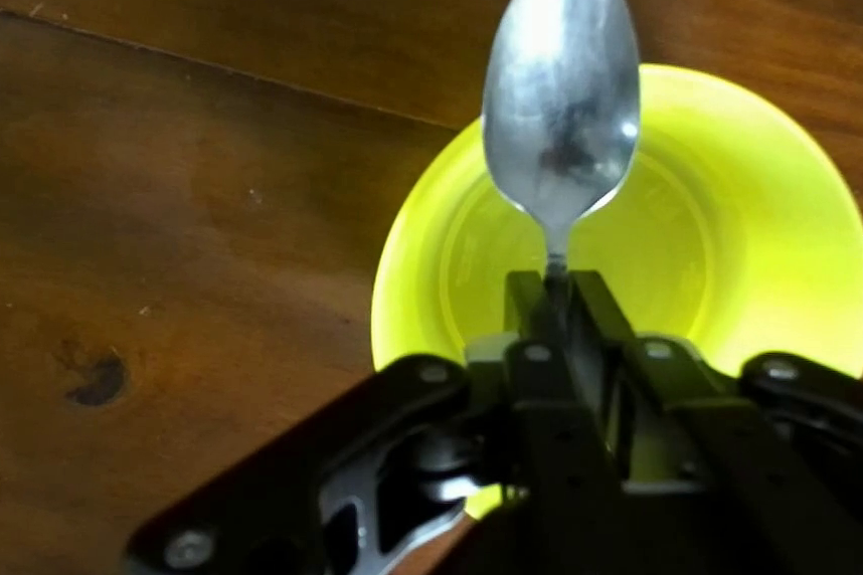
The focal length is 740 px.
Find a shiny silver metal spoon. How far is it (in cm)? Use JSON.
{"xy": [561, 93], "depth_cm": 15.4}
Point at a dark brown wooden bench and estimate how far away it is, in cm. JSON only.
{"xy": [127, 225], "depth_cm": 21.2}
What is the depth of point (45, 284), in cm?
21.4
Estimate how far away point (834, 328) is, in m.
0.18
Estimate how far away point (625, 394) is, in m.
0.13
